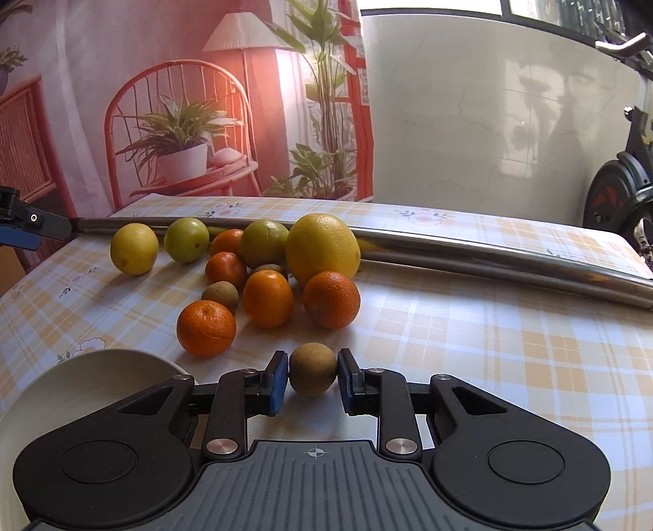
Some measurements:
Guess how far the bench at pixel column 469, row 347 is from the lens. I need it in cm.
17.3 centimeters.
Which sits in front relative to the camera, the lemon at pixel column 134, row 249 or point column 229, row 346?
Point column 229, row 346.
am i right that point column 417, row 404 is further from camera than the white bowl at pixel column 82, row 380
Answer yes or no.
No.
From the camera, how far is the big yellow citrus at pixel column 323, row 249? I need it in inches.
8.3 inches.
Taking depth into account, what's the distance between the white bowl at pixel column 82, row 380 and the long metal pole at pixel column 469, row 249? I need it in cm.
30.4 centimeters.
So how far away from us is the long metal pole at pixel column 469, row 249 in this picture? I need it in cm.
21.8 centimeters.
